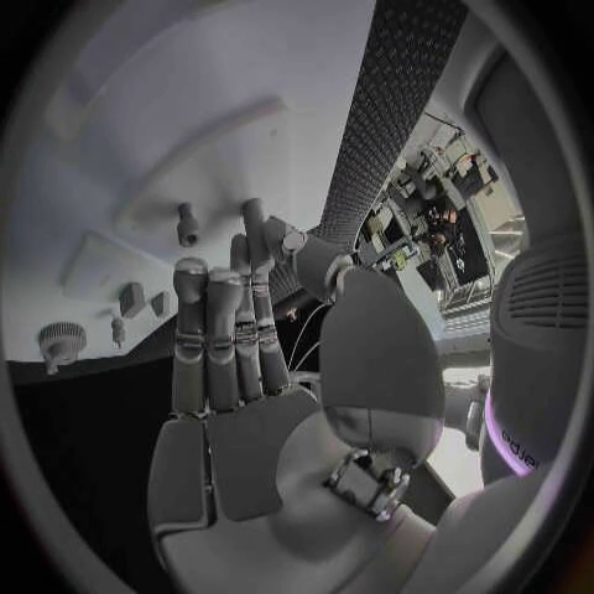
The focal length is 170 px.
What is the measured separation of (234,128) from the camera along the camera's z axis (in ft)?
0.212

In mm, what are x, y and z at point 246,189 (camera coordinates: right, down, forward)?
(-33, -61, 107)

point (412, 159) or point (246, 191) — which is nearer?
point (246, 191)

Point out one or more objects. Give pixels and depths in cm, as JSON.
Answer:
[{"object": "small peg", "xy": [187, 224], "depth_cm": 7.6}]

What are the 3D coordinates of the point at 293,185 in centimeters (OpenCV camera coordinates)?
(0.1, -7.7, 13.0)

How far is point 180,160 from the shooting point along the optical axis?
0.201 ft

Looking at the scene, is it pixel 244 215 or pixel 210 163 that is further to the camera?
pixel 244 215

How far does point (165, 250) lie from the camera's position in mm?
103

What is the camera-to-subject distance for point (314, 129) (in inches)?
3.51

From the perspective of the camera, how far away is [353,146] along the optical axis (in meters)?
0.122

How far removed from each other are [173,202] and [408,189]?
2.977 meters

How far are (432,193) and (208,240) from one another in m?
2.441

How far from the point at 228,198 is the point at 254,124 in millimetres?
46

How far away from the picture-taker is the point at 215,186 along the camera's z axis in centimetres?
8.8

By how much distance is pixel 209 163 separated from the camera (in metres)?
0.074

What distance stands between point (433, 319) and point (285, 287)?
3502mm

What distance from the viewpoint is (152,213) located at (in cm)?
7.3

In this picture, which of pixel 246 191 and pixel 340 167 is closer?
pixel 246 191
